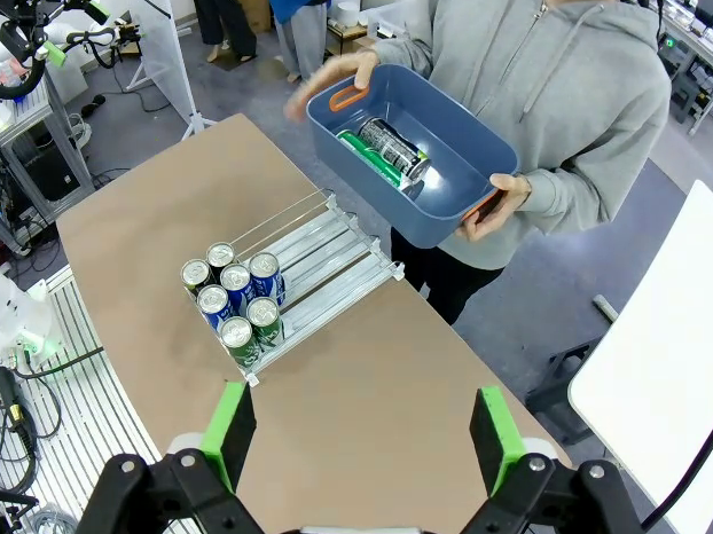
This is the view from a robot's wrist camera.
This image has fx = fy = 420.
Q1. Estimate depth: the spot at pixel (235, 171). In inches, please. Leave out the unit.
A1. 38.1

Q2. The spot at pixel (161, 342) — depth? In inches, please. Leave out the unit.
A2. 29.4

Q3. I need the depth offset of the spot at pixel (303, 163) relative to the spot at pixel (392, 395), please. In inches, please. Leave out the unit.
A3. 55.9

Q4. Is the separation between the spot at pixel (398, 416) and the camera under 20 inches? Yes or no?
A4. no

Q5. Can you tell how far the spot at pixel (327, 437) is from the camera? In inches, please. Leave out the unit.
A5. 27.0

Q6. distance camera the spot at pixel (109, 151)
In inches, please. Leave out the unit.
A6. 84.4

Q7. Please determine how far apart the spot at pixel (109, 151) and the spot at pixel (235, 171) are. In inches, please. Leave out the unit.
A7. 69.0

